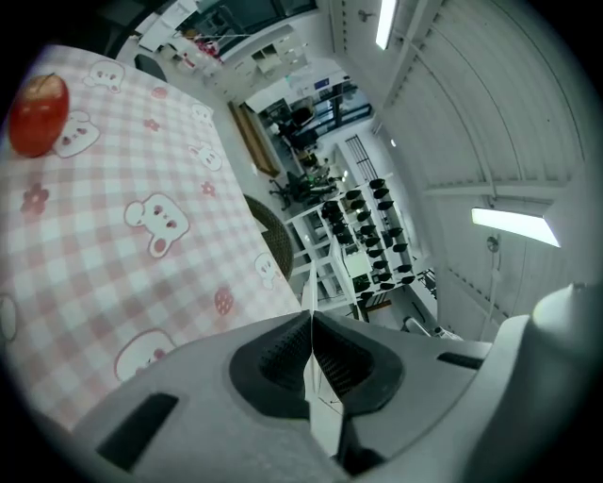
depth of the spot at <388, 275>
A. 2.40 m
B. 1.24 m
A
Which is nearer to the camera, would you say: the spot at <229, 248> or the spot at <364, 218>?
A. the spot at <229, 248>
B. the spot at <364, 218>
A
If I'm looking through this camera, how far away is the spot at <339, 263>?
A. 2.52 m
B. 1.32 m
B
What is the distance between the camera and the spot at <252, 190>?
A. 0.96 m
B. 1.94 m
B
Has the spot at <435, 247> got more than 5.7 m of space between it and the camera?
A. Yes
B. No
B
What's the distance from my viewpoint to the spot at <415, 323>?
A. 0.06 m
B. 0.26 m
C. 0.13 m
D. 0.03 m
B
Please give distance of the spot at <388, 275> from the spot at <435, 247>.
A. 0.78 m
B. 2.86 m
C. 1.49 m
C
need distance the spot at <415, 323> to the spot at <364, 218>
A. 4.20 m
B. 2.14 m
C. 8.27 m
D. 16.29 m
B
